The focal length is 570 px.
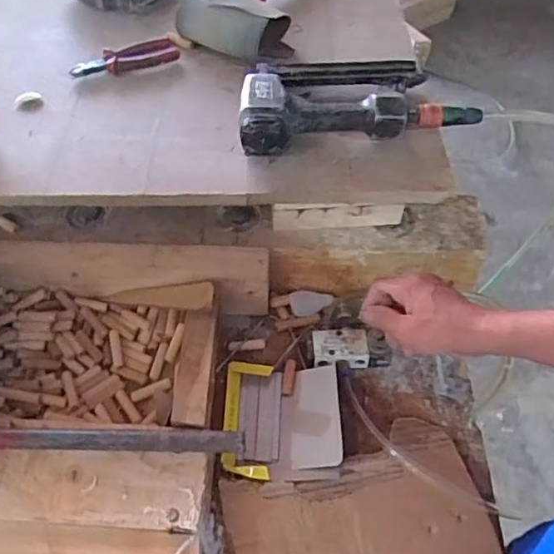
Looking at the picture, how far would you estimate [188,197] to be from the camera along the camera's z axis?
0.65 meters

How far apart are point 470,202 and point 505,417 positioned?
37.57 inches

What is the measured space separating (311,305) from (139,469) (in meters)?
0.31

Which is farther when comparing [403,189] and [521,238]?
[521,238]

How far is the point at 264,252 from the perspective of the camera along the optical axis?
694 millimetres

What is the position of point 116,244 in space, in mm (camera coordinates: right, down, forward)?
(-202, -40, 697)

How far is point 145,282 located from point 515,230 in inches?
61.26

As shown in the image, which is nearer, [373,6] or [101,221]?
[101,221]

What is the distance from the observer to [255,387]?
70.3 cm

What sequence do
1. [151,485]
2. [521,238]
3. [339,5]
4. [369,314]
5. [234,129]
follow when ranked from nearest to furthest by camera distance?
1. [151,485]
2. [369,314]
3. [234,129]
4. [339,5]
5. [521,238]

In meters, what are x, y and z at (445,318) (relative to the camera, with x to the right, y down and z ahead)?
(0.162, 0.039, 0.565)

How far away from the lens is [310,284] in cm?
76.3

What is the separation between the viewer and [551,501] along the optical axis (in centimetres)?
142.5

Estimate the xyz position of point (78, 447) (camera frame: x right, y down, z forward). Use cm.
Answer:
(-19.9, 17.0, 56.6)

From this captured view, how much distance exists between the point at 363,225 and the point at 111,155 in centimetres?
32.7

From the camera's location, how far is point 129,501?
55.9 centimetres

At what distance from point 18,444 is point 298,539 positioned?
0.973ft

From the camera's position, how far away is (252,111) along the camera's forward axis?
25.23 inches

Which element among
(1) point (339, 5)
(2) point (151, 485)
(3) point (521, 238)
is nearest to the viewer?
(2) point (151, 485)

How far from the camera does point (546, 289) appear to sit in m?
1.83

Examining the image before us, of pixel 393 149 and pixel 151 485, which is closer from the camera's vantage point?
pixel 151 485

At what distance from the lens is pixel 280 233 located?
0.72 meters

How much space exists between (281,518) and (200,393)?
0.497 ft
